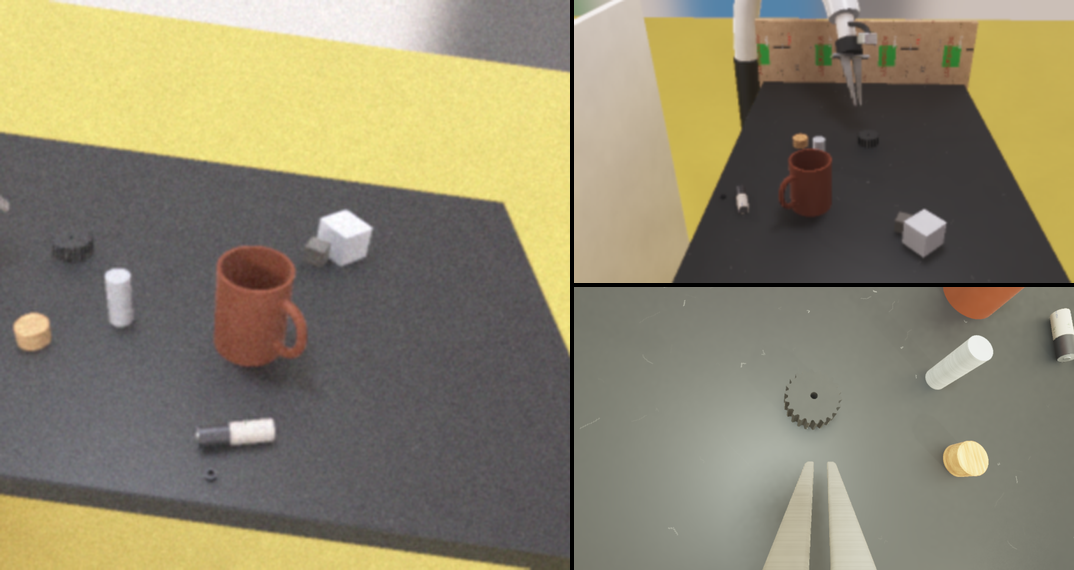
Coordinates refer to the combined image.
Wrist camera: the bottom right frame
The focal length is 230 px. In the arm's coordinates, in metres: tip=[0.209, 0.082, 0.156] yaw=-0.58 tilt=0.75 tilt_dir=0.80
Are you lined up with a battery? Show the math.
Battery: pixel (1062, 335)
Going straight down, the gripper lands at: (806, 472)
Gap right in the image ≈ 0.306 m
Gap up in the image ≈ 0.167 m
Image right, in the arm's axes = (cos(yaw), sin(yaw)) = (cos(-0.58), sin(-0.58)) = (0.836, -0.548)
Image up, in the arm's axes = (-sin(yaw), cos(yaw)) = (0.548, 0.836)
Move = gap right × image right + gap up × image up = 0.306 × (0.836, -0.548) + 0.167 × (0.548, 0.836) = (0.347, -0.028) m
New position = tip + move = (0.209, 0.082) + (0.347, -0.028) = (0.556, 0.054) m
Distance to move = √(0.347² + (-0.028)²) = 0.348 m
Lined up (within 0.02 m)? 0.348 ≥ 0.02, so no
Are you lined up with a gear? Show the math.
Gear: pixel (809, 405)
Going straight down, the gripper lands at: (806, 472)
Gap right in the image ≈ -0.001 m
Gap up in the image ≈ 0.052 m
Image right, in the arm's axes = (cos(yaw), sin(yaw)) = (cos(-0.58), sin(-0.58)) = (0.836, -0.548)
Image up, in the arm's axes = (-sin(yaw), cos(yaw)) = (0.548, 0.836)
Move = gap right × image right + gap up × image up = -0.001 × (0.836, -0.548) + 0.052 × (0.548, 0.836) = (0.028, 0.044) m
New position = tip + move = (0.209, 0.082) + (0.028, 0.044) = (0.237, 0.126) m
Distance to move = √(0.028² + 0.044²) = 0.052 m
Lined up (within 0.02 m)? 0.052 ≥ 0.02, so no
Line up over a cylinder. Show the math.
Cylinder: pixel (965, 459)
Going straight down, the gripper lands at: (806, 472)
Gap right in the image ≈ 0.138 m
Gap up in the image ≈ 0.012 m
Image right, in the arm's axes = (cos(yaw), sin(yaw)) = (cos(-0.58), sin(-0.58)) = (0.836, -0.548)
Image up, in the arm's axes = (-sin(yaw), cos(yaw)) = (0.548, 0.836)
Move = gap right × image right + gap up × image up = 0.138 × (0.836, -0.548) + 0.012 × (0.548, 0.836) = (0.122, -0.066) m
New position = tip + move = (0.209, 0.082) + (0.122, -0.066) = (0.331, 0.016) m
Distance to move = √(0.122² + (-0.066)²) = 0.139 m
Lined up before the move (within 0.02 m)? 0.139 ≥ 0.02, so no
